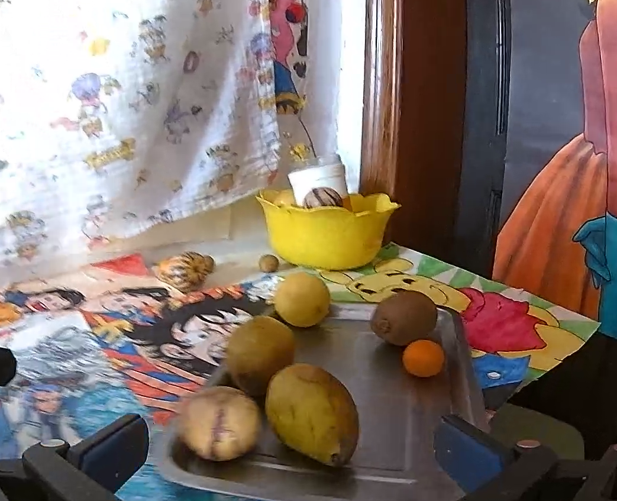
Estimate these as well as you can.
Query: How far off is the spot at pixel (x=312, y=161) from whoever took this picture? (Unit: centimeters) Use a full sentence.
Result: The z-distance from the camera to the spot at pixel (x=312, y=161) is 65.6cm.
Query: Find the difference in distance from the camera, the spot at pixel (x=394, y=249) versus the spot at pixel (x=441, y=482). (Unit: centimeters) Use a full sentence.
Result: Behind the spot at pixel (x=441, y=482), at a greater camera distance, sits the spot at pixel (x=394, y=249), by 51.1cm.
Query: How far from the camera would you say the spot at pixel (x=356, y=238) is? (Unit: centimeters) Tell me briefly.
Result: The spot at pixel (x=356, y=238) is at a depth of 61.0cm.
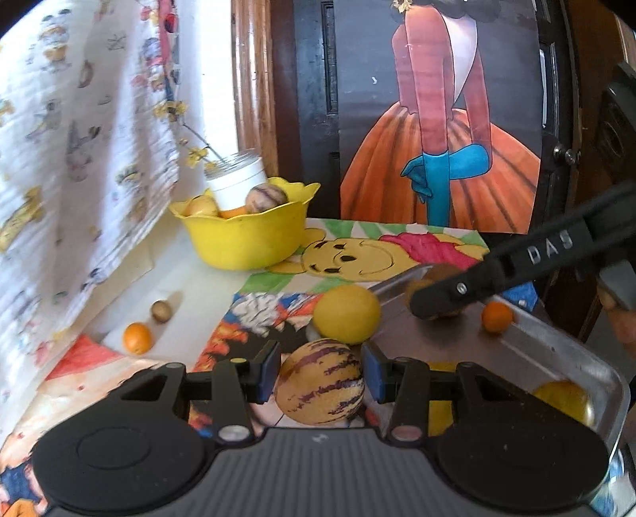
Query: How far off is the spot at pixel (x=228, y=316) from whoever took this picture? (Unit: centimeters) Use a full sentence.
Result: The z-distance from the camera to the spot at pixel (x=228, y=316) is 32.2cm.
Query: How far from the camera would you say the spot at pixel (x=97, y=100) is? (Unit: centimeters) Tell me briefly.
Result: The spot at pixel (x=97, y=100) is at a depth of 21.7cm.
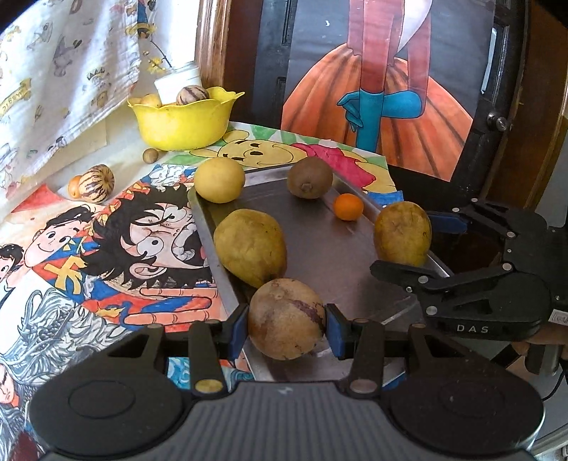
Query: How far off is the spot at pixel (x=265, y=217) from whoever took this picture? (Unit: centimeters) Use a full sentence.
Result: The z-distance from the camera to the spot at pixel (x=265, y=217) is 20.9cm.
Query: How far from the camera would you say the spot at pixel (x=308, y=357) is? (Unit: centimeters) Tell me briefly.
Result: The spot at pixel (x=308, y=357) is at a depth of 17.0cm.
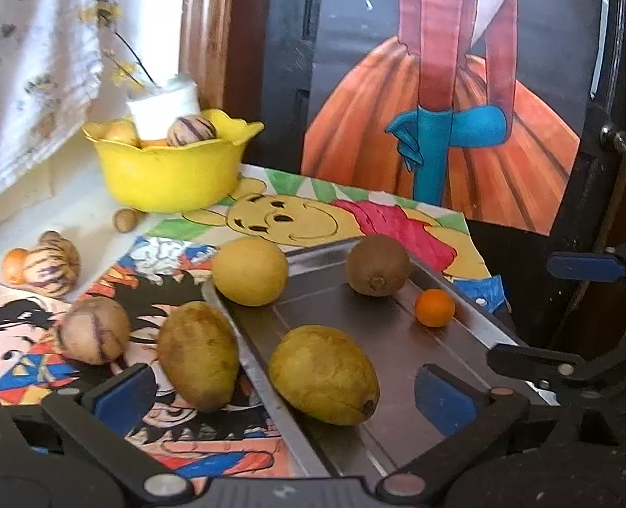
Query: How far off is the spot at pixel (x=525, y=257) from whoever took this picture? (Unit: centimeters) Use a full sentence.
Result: The z-distance from the camera to the spot at pixel (x=525, y=257) is 88.3cm.
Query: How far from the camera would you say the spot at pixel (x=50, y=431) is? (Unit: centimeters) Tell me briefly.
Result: The spot at pixel (x=50, y=431) is at a depth of 7.6cm.
